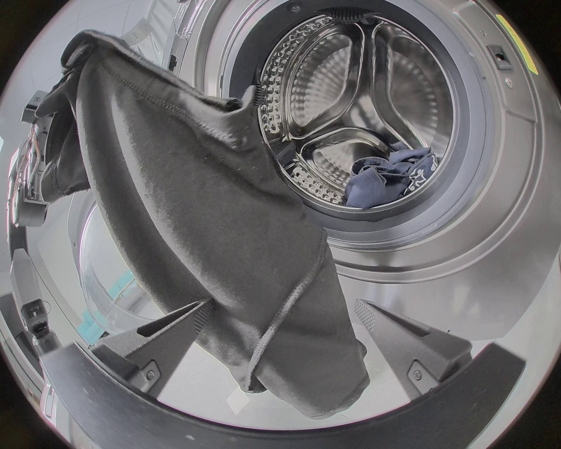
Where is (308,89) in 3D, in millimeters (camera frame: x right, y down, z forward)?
(78, -388, 345)

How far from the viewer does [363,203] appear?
240 millimetres

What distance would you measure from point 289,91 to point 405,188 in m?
0.422

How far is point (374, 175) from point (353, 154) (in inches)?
8.78

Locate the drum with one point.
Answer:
(328, 81)

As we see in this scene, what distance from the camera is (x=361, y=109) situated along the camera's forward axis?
292 millimetres

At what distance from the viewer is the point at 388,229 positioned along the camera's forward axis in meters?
0.163

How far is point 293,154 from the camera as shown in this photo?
0.485 metres

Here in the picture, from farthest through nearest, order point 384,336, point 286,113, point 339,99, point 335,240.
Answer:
point 286,113
point 339,99
point 335,240
point 384,336

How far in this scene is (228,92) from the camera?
167 mm

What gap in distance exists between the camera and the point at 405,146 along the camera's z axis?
0.910ft

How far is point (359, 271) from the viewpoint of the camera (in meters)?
0.225

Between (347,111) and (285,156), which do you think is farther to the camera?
(285,156)

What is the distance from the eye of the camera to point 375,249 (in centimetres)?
18.4

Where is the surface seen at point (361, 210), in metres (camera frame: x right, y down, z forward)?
(0.138, -0.023, 0.241)

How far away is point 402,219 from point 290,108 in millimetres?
462

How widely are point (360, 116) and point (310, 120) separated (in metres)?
0.154

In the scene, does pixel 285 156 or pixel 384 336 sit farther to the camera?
pixel 285 156
